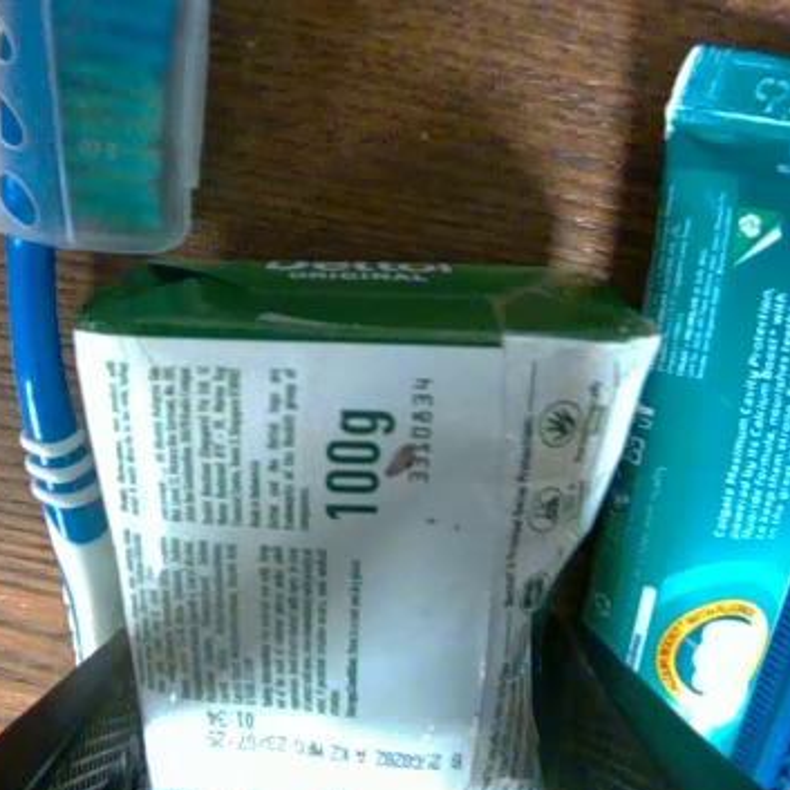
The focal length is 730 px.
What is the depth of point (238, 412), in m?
0.064
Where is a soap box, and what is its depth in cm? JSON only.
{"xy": [359, 415], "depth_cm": 6.4}
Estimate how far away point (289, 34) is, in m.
0.084
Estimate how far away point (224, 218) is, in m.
0.091
